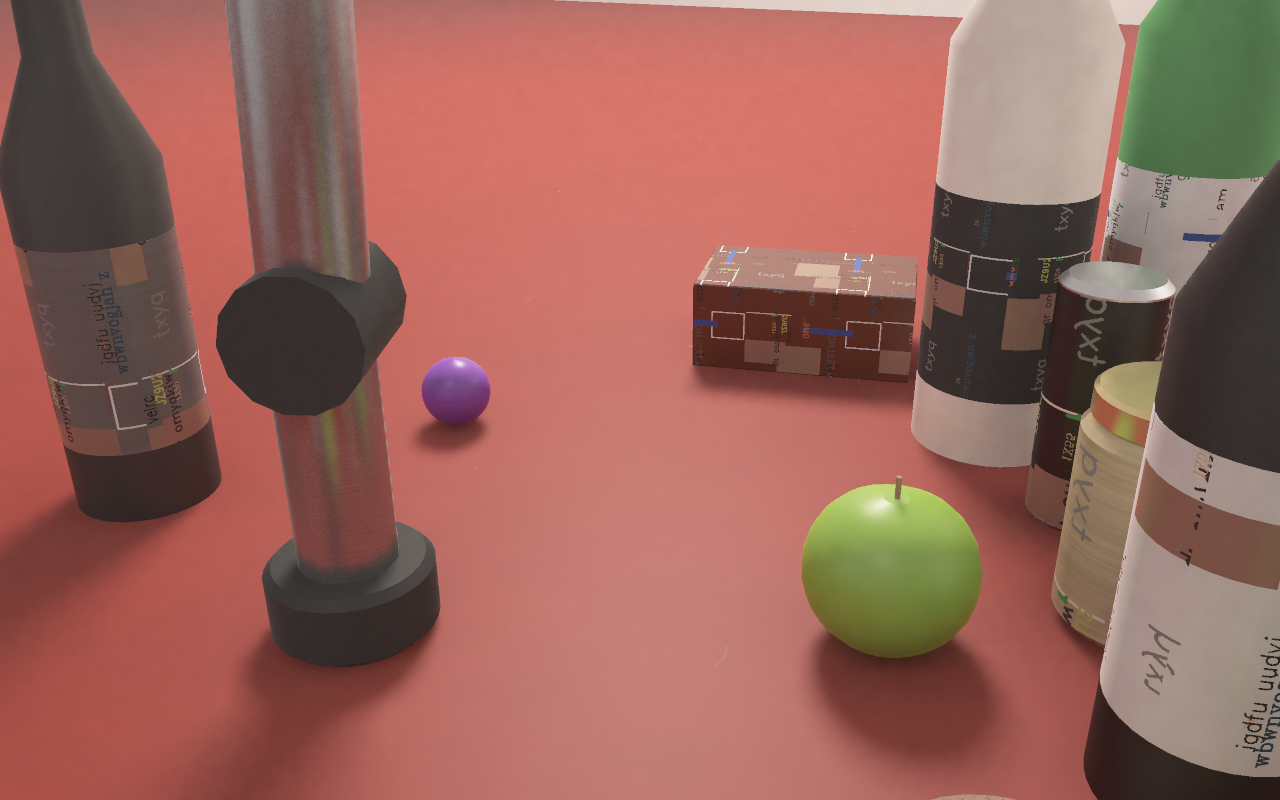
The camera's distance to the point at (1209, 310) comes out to 33.1 centimetres.
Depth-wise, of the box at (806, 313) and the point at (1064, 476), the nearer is the point at (1064, 476).
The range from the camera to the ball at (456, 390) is 68.1 centimetres.
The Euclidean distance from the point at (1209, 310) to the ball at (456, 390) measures 44.9 centimetres.
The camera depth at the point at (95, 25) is 295.6 centimetres.
